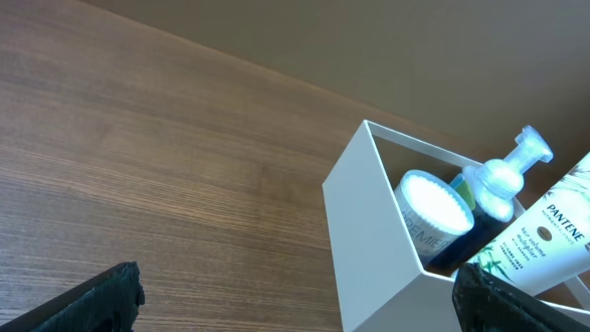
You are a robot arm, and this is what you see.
Estimate the distance from the camera to the spot at pixel (584, 176).
It's roughly 25.1 cm from the lens.

If you measured from the camera, how much farther would the jar at (434, 208) be than the Pantene tube at (570, 228)?
By about 6.4 cm.

Give an estimate of the distance between the jar at (434, 208) and the spot at pixel (410, 31).
approx 39.7 cm

Quick one: depth of the container at (369, 234)?
Close to 27.2 cm.

How far does the pump bottle at (500, 178) lie from the point of view of this shot?
Maybe 32.6 cm.

